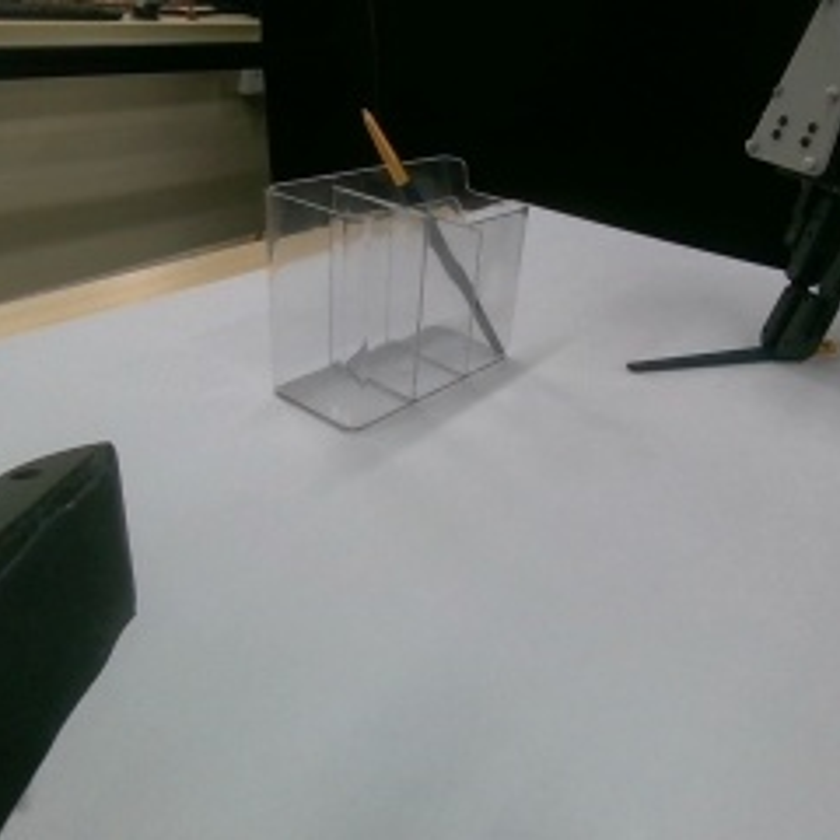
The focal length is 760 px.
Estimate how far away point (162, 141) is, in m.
1.69
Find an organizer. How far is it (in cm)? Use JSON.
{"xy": [393, 257], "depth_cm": 32.0}
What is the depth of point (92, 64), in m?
1.14
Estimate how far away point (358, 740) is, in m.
0.21
